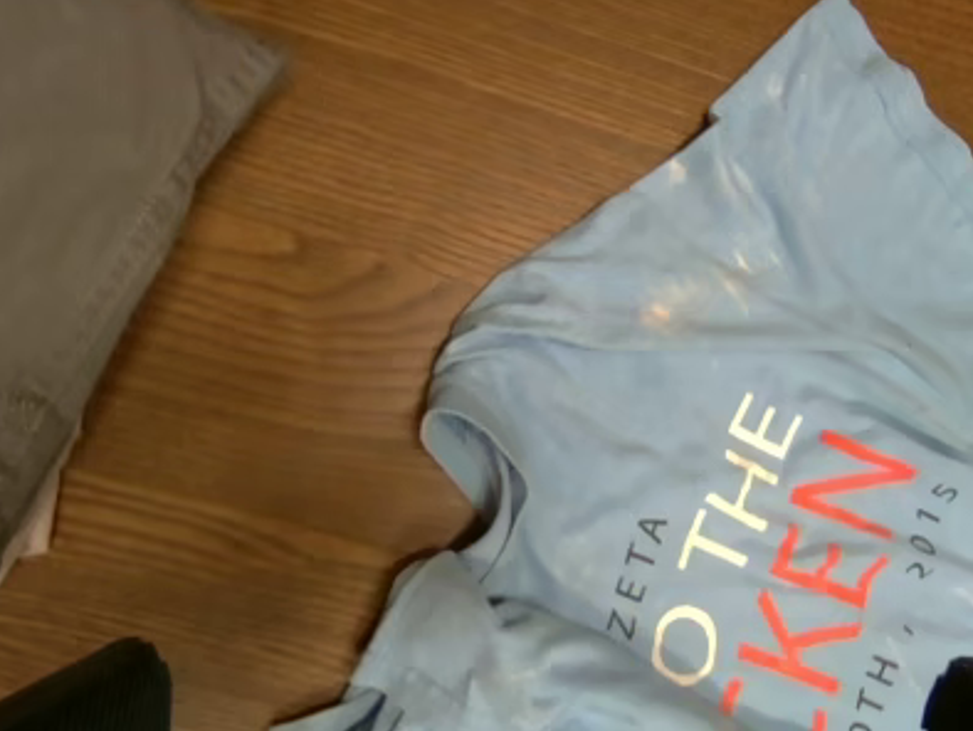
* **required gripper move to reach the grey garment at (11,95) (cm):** left 18.1; up 4.8; forward 21.1
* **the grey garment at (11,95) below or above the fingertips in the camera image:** above
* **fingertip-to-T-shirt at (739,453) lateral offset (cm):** right 8.9
